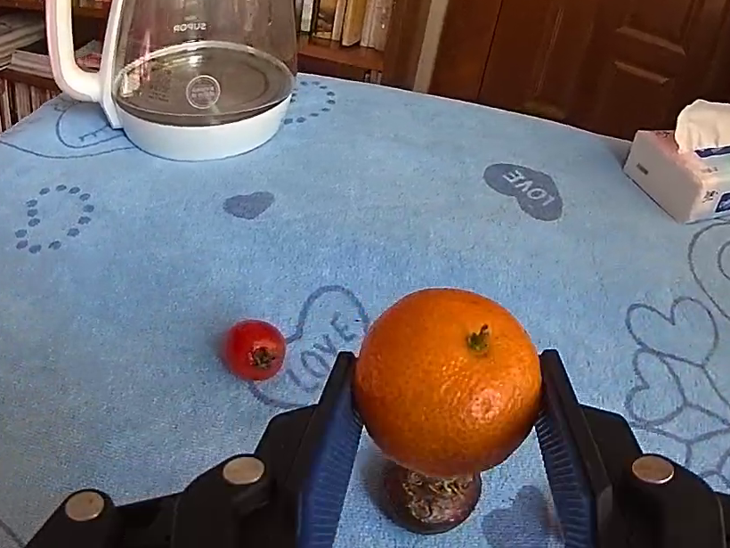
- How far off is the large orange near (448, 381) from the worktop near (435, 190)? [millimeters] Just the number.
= 319
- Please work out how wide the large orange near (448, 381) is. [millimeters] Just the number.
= 36
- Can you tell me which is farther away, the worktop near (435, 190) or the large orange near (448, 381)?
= worktop
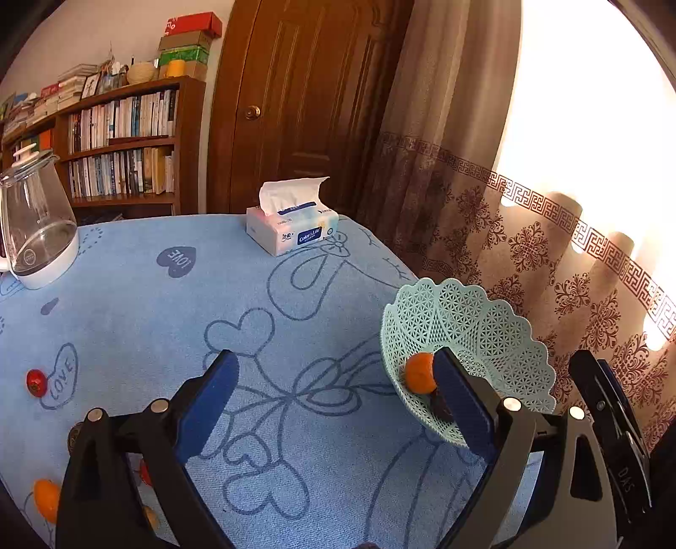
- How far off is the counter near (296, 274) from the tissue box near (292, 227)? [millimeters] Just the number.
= 72
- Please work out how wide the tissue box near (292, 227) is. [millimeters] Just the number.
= 135
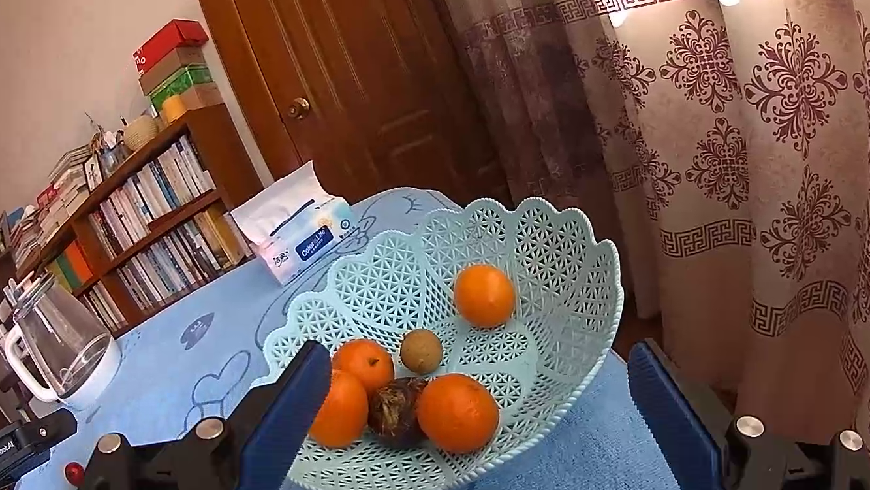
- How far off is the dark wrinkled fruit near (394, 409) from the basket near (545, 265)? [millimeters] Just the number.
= 127
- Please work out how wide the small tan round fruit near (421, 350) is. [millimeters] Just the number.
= 28
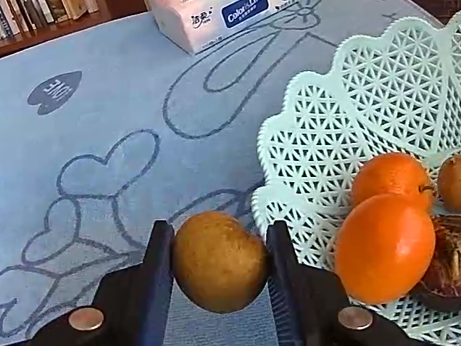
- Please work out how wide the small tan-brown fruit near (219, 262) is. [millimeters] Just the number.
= 27
